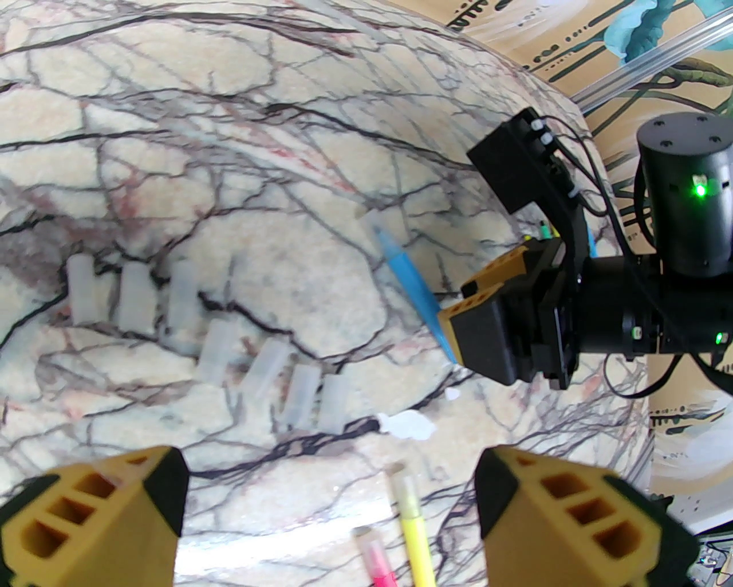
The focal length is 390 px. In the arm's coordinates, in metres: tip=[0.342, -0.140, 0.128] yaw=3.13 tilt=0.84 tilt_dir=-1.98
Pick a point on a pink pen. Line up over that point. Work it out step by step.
Pink pen: at (370, 543)
Spot straight below the gripper: (226, 421)
Offset right in the image ≈ 0.090 m
Offset up in the image ≈ -0.090 m
Image right, in the arm's axes = (cos(yaw), sin(yaw)) = (cos(3.13), sin(3.13)) = (-1.000, 0.012)
Image up, in the arm's axes = (-sin(yaw), cos(yaw)) = (-0.012, -1.000)
Move = offset right · image right + offset up · image up = 0.090 · (-1.000, 0.012) + (-0.090) · (-0.012, -1.000) = (-0.089, 0.091) m
Target = tip + move = (0.342, -0.140) + (-0.089, 0.091) = (0.253, -0.049) m
Length of the move = √((-0.089)² + 0.091²) = 0.127 m
Lined up before the move (within 0.02 m)? 0.127 ≥ 0.02, so no
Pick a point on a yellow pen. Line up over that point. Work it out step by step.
Yellow pen: at (403, 481)
Spot straight below the gripper: (226, 421)
Offset right in the image ≈ 0.115 m
Offset up in the image ≈ -0.048 m
Image right, in the arm's axes = (cos(yaw), sin(yaw)) = (cos(3.13), sin(3.13)) = (-1.000, 0.012)
Image up, in the arm's axes = (-sin(yaw), cos(yaw)) = (-0.012, -1.000)
Move = offset right · image right + offset up · image up = 0.115 · (-1.000, 0.012) + (-0.048) · (-0.012, -1.000) = (-0.114, 0.049) m
Target = tip + move = (0.342, -0.140) + (-0.114, 0.049) = (0.228, -0.091) m
Length of the move = √((-0.114)² + 0.049²) = 0.124 m
Lined up before the move (within 0.02 m)? 0.124 ≥ 0.02, so no
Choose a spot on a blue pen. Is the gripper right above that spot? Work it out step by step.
Blue pen: at (405, 272)
Spot straight below the gripper: (226, 421)
Offset right in the image ≈ 0.122 m
Offset up in the image ≈ 0.099 m
Image right, in the arm's axes = (cos(yaw), sin(yaw)) = (cos(3.13), sin(3.13)) = (-1.000, 0.012)
Image up, in the arm's axes = (-sin(yaw), cos(yaw)) = (-0.012, -1.000)
Move = offset right · image right + offset up · image up = 0.122 · (-1.000, 0.012) + 0.099 · (-0.012, -1.000) = (-0.123, -0.098) m
Target = tip + move = (0.342, -0.140) + (-0.123, -0.098) = (0.219, -0.238) m
Length of the move = √((-0.123)² + (-0.098)²) = 0.157 m
Lined up (within 0.02 m)? 0.157 ≥ 0.02, so no
